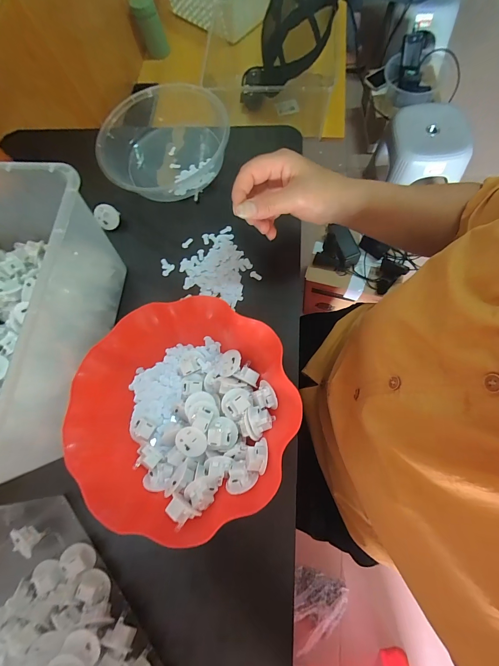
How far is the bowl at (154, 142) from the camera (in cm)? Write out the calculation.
Edges: (95, 140), (228, 140)
Actual size ~ 19.3 cm
Size in pixels = 228 - 95 = 133 px
Focal length ~ 290 px
Depth = focal length * actual size / size in pixels = 290 * 19.3 / 133 = 42.1 cm
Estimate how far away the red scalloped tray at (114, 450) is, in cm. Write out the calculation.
Edges: (182, 298), (182, 549)
Actual size ~ 26.9 cm
Size in pixels = 549 - 298 = 251 px
Depth = focal length * actual size / size in pixels = 290 * 26.9 / 251 = 31.1 cm
